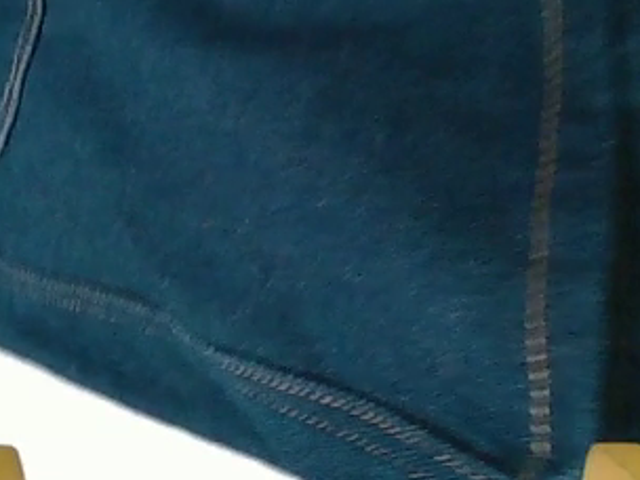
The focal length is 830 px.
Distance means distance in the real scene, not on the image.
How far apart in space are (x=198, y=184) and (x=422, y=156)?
75mm

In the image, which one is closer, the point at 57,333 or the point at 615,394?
the point at 615,394

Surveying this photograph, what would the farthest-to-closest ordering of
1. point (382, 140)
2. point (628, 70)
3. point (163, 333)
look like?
point (163, 333), point (382, 140), point (628, 70)

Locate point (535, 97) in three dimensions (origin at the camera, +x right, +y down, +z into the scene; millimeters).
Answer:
(42, -28, 162)

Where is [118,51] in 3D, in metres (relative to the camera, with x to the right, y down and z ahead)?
(-0.060, -0.056, 0.243)

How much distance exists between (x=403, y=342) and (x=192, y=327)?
0.243 feet

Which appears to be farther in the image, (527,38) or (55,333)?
(55,333)

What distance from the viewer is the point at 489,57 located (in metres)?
0.17

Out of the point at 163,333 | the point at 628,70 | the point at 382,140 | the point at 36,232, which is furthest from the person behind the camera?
the point at 36,232

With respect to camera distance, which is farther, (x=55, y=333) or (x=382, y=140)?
(x=55, y=333)

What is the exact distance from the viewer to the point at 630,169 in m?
0.16

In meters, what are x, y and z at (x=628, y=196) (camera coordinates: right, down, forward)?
(0.058, -0.008, 0.157)

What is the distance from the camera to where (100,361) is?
0.891 ft

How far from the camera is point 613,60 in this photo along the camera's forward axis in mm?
154

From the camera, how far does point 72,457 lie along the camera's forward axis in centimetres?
29.5

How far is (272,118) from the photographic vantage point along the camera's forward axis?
20.6 cm

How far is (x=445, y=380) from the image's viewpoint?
0.557 feet

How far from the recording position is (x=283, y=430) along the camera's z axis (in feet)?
0.67

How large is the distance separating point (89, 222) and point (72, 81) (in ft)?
0.15

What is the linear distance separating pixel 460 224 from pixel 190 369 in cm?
10.3

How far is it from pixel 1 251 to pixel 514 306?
21.1cm

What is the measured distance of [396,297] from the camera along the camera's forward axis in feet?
0.59

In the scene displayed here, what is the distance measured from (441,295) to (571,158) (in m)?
0.04
